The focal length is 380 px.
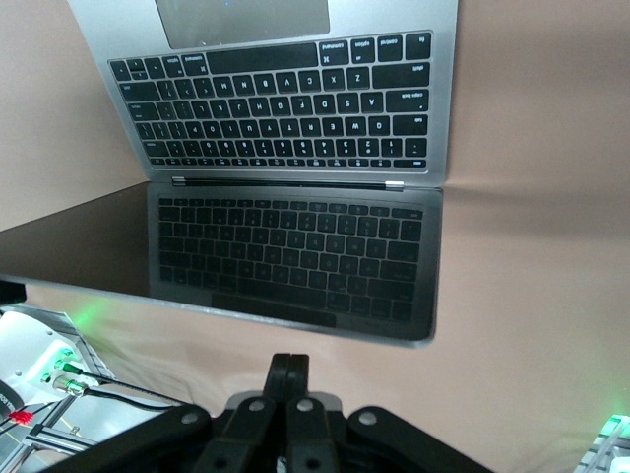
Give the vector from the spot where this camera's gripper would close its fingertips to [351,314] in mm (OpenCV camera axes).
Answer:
(29, -19, 38)

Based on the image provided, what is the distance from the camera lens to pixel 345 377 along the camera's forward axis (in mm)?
536

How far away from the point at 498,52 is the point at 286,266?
202 millimetres

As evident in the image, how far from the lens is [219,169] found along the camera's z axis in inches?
14.58

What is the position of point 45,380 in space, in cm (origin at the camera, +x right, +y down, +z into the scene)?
(-48.3, 25.4, 67.1)

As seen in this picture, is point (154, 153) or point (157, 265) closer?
point (157, 265)

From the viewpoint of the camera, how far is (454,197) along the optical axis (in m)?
0.327

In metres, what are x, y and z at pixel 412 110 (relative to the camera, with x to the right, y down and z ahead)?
(0.072, -0.096, 0.286)

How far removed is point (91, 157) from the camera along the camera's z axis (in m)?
0.415

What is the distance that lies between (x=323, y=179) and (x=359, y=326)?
0.602 ft

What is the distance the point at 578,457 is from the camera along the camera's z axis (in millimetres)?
499

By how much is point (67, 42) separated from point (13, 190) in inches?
9.96

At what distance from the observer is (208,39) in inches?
11.62

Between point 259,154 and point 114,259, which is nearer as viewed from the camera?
point 114,259

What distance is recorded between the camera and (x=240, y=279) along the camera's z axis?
0.803ft

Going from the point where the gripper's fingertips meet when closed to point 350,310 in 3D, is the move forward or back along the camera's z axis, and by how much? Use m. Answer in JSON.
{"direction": "forward", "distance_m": 0.040}

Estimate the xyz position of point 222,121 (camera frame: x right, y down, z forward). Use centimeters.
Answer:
(-8.3, -10.2, 33.4)

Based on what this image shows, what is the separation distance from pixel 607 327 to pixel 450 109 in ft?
0.885

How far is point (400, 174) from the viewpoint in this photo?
1.052 ft

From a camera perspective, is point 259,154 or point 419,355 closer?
point 259,154

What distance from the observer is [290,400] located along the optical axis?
0.392ft

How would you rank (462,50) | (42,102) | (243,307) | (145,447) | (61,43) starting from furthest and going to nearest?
(42,102), (61,43), (462,50), (243,307), (145,447)

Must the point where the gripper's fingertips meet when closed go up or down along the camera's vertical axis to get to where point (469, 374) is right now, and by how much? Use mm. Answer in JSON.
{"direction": "down", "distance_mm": 106}

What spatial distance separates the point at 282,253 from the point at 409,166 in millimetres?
132

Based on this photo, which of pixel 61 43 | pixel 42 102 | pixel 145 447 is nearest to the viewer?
pixel 145 447

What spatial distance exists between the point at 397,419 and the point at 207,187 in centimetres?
32.5

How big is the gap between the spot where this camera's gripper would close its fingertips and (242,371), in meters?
0.480
